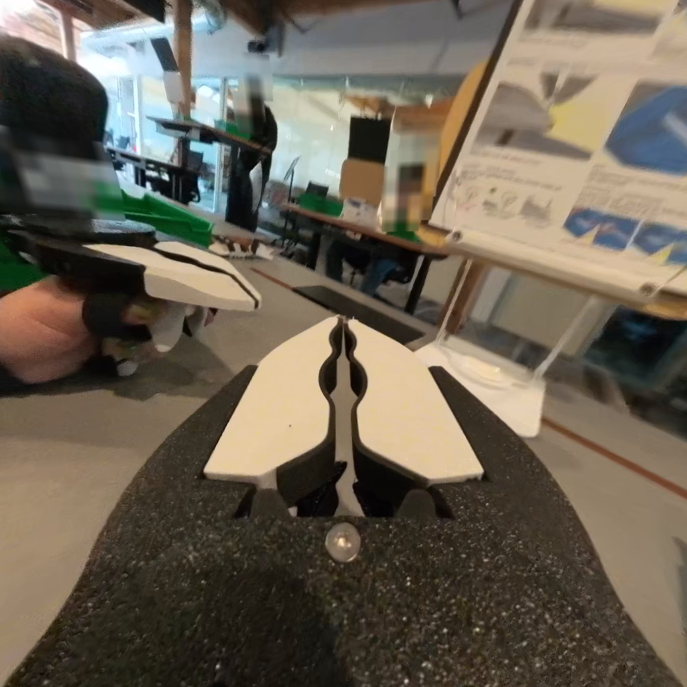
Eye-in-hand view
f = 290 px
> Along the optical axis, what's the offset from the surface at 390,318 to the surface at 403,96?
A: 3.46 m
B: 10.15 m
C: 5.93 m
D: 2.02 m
A
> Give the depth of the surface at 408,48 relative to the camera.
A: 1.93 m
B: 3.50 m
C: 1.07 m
B
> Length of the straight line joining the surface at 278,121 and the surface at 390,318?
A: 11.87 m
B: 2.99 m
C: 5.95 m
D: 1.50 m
C
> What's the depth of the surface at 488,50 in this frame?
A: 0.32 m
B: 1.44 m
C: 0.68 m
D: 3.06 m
D
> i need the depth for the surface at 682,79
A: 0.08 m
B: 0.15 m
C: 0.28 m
C
